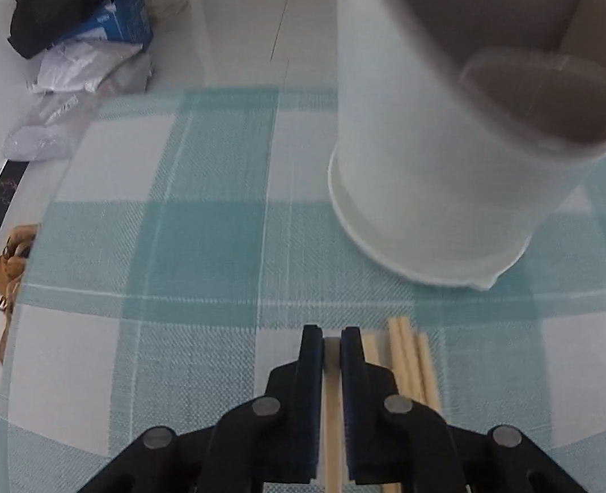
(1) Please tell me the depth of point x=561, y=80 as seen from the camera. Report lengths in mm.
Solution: 89 millimetres
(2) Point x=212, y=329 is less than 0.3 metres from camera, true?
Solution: yes
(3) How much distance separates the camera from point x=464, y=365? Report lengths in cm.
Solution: 15.0 centimetres
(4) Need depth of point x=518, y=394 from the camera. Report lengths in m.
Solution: 0.141 metres
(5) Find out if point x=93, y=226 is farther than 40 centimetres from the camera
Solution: no
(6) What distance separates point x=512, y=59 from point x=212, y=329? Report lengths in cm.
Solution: 16.9 centimetres
